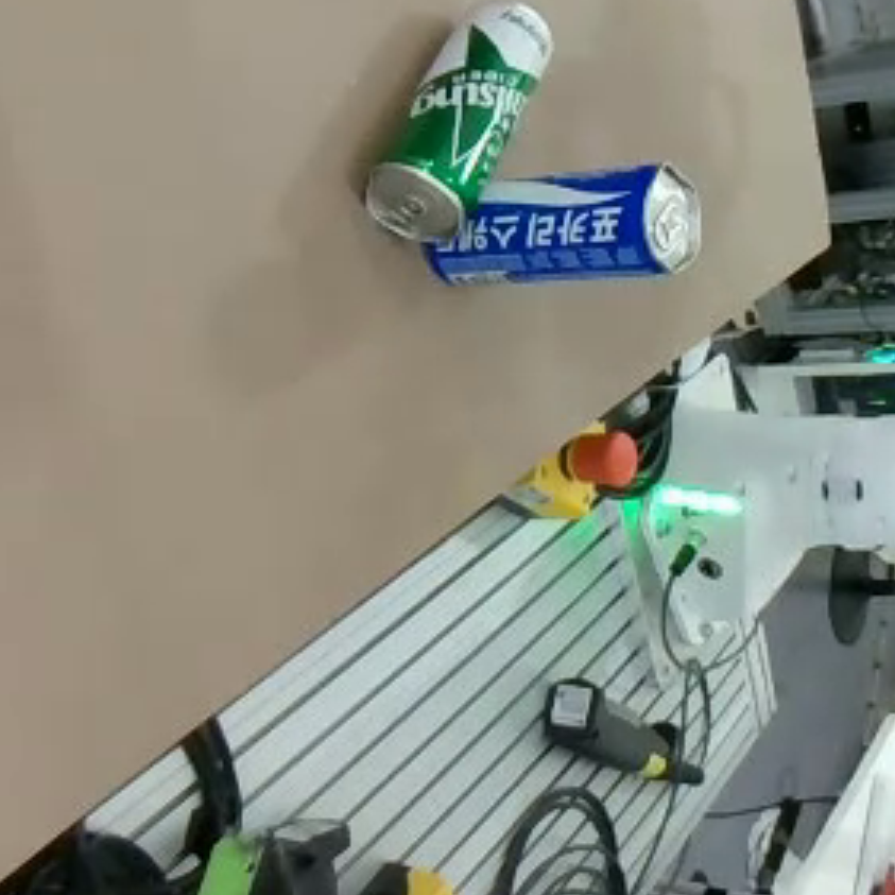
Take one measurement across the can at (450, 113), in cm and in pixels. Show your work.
Actual size ≈ 4.9 cm
Endpoints: (415, 95), (506, 142)
Size in pixels = √((506 − 415)² + (142 − 95)²) = 102 px
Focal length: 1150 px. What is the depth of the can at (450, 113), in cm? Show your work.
Distance = focal length × actual size / size in pixels = 1150 × 4.9 / 102 = 55.2 cm
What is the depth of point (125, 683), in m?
0.43
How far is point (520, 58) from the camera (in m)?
0.54
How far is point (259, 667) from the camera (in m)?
0.49
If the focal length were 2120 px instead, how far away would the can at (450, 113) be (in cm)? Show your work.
Distance = focal length × actual size / size in pixels = 2120 × 4.9 / 102 = 101.8 cm
